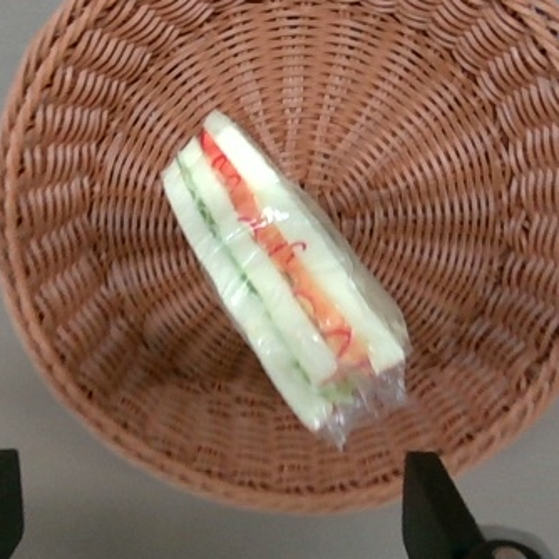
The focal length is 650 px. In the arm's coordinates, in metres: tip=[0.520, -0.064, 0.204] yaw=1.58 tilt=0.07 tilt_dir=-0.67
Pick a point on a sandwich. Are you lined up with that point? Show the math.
Sandwich: at (282, 275)
Spot straight below the gripper: (245, 326)
Gap right in the picture ≈ 0.015 m
Gap up in the picture ≈ 0.021 m
Picture right, in the arm's axes = (cos(yaw), sin(yaw)) = (cos(1.58), sin(1.58)) = (-0.009, 1.000)
Picture up, in the arm's axes = (-sin(yaw), cos(yaw)) = (-1.000, -0.009)
Move = gap right · picture right + gap up · picture up = 0.015 · (-0.009, 1.000) + 0.021 · (-1.000, -0.009) = (-0.021, 0.015) m
Target = tip + move = (0.520, -0.064) + (-0.021, 0.015) = (0.499, -0.049) m
Distance to move = √((-0.021)² + 0.015²) = 0.026 m
Lined up (within 0.02 m)? 0.026 ≥ 0.02, so no
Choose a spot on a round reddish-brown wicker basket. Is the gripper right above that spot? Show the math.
Round reddish-brown wicker basket: at (479, 94)
Spot straight below the gripper: (245, 326)
Gap right in the picture ≈ 0.113 m
Gap up in the picture ≈ 0.093 m
Picture right, in the arm's axes = (cos(yaw), sin(yaw)) = (cos(1.58), sin(1.58)) = (-0.009, 1.000)
Picture up, in the arm's axes = (-sin(yaw), cos(yaw)) = (-1.000, -0.009)
Move = gap right · picture right + gap up · picture up = 0.113 · (-0.009, 1.000) + 0.093 · (-1.000, -0.009) = (-0.094, 0.112) m
Target = tip + move = (0.520, -0.064) + (-0.094, 0.112) = (0.426, 0.048) m
Distance to move = √((-0.094)² + 0.112²) = 0.146 m
Lined up (within 0.02 m)? 0.146 ≥ 0.02, so no
